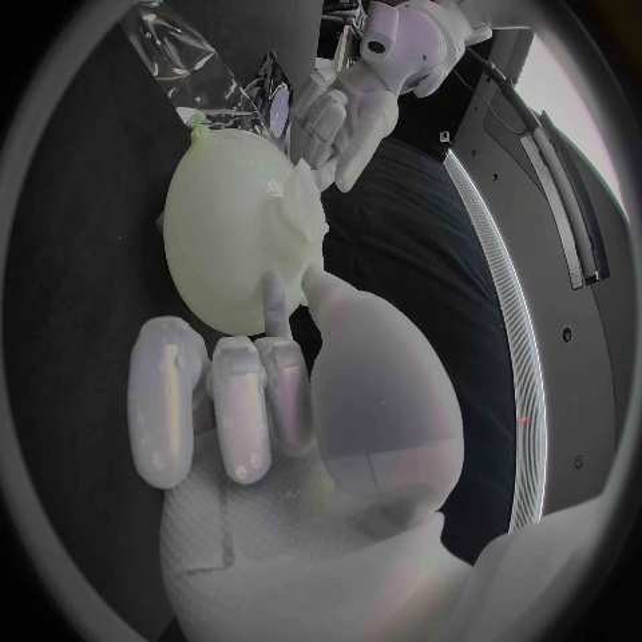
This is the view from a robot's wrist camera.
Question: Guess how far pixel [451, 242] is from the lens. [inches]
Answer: 43.5 inches.

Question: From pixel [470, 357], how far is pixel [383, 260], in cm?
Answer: Around 70.8 centimeters, point to point.

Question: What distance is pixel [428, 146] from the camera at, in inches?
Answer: Its depth is about 68.9 inches.

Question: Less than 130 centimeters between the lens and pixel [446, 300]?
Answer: Yep

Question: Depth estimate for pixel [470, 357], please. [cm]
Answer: The depth is 82.9 centimeters.

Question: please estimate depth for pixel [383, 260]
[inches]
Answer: Depth: 35.4 inches.

